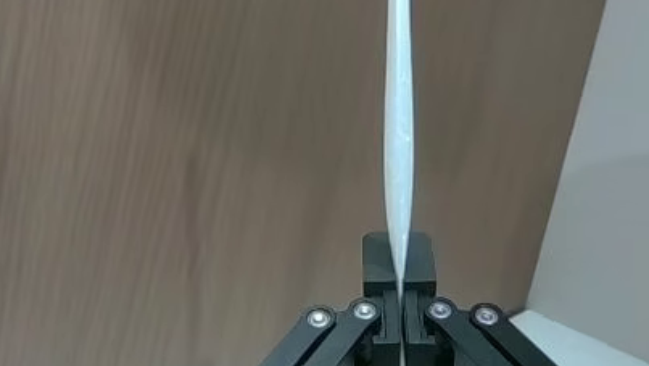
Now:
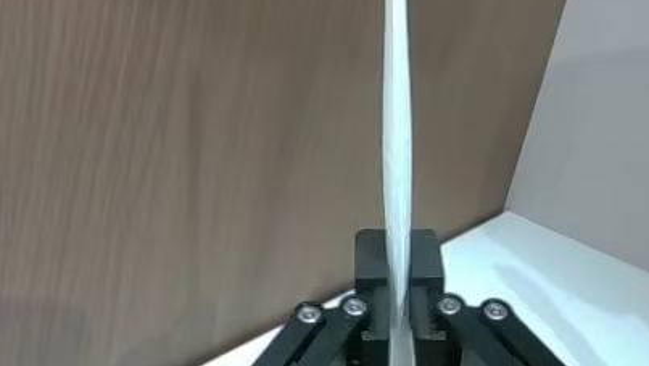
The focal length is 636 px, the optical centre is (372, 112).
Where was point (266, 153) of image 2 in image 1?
[297, 252]
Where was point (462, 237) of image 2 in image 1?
hidden
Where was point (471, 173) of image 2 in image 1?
[490, 271]
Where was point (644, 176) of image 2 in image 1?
out of view
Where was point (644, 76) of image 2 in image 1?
out of view
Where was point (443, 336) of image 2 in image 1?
on the gripper
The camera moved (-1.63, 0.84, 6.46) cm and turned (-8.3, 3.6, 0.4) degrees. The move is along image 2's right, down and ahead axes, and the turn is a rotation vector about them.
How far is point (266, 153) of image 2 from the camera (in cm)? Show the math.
In image 1: (297, 252)
Lens distortion: small
Corrected for the turn = (297, 252) rotated by (8.3, -3.6, -0.4) degrees = (259, 159)
Parallax in x = 259 - 266 = -7 px, too small to triangulate
Estimated depth: about 36.4 cm
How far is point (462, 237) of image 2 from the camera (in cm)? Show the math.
In image 1: hidden, so can't triangulate
Estimated depth: about 68.2 cm
